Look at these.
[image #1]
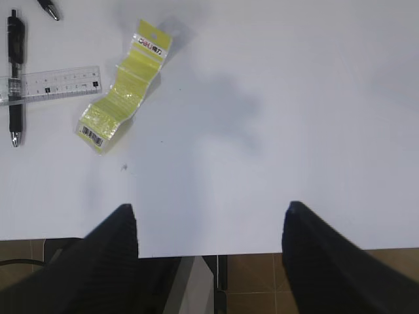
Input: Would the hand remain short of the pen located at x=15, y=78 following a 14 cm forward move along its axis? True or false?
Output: True.
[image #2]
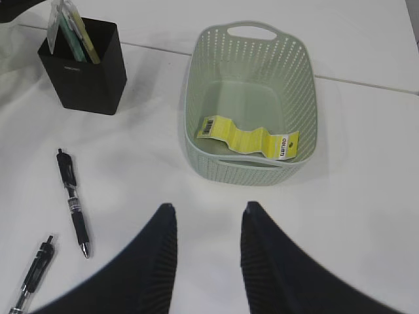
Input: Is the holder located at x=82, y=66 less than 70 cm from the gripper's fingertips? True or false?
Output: True.
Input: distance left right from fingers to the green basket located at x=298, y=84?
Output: Right: 13.1 cm.
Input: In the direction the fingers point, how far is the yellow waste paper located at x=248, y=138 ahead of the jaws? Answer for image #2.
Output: Around 30.7 cm.
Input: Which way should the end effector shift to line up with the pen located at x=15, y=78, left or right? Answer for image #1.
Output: Left.
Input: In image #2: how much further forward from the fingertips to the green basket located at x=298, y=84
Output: Around 33.3 cm.
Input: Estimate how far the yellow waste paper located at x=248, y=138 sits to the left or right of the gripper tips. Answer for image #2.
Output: Right: 6.3 cm.
